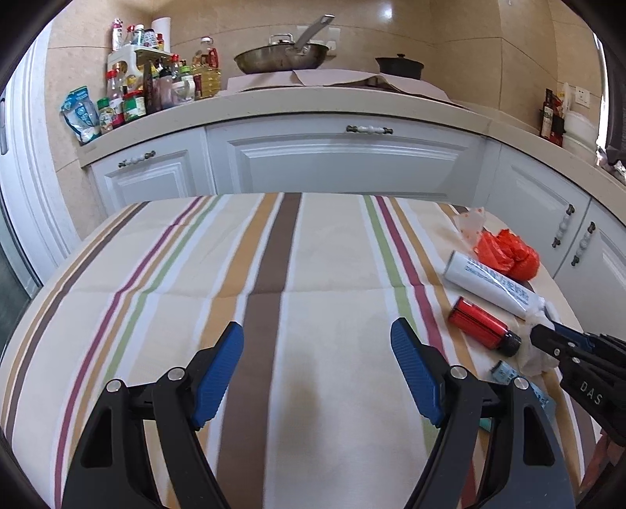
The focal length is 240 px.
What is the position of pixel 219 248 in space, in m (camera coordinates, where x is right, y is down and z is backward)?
(-0.111, -0.016, -0.258)

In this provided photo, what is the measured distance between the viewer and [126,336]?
0.159 meters

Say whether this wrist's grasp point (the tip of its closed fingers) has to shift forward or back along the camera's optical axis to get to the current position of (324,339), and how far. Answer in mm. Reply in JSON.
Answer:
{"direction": "forward", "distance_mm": 40}

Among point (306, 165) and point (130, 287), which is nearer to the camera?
point (130, 287)

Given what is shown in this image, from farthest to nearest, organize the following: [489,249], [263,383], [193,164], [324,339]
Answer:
[193,164]
[489,249]
[324,339]
[263,383]

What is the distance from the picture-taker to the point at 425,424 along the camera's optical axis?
115 mm

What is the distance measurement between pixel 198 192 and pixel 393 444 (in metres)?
0.629

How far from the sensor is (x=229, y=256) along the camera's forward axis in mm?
248

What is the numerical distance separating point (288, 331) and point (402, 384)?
91 mm

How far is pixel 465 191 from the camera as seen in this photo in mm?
660

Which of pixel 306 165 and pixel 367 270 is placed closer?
pixel 367 270

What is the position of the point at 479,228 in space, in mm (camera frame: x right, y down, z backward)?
(200, -42, -243)

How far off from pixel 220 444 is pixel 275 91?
1.882ft

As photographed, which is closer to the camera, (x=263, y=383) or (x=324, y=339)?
(x=263, y=383)

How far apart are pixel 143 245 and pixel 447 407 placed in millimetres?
358

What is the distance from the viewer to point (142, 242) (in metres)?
0.274

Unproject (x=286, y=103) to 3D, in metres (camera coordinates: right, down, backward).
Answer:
(-0.064, -0.350, -0.439)

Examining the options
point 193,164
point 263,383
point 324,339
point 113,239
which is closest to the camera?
point 263,383

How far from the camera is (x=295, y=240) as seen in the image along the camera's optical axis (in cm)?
26.8

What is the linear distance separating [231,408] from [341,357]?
8.3cm

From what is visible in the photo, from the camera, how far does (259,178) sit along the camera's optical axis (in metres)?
0.562

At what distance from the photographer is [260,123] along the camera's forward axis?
47.2 centimetres

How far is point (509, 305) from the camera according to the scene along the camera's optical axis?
0.171 meters

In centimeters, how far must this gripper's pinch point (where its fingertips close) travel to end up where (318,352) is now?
4.2

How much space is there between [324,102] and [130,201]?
0.570 metres

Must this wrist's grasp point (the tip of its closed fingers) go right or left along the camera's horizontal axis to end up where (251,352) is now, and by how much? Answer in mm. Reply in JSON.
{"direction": "left", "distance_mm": 46}

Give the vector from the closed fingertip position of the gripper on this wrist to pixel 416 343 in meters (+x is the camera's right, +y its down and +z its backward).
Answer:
(0.041, -0.002, 0.042)
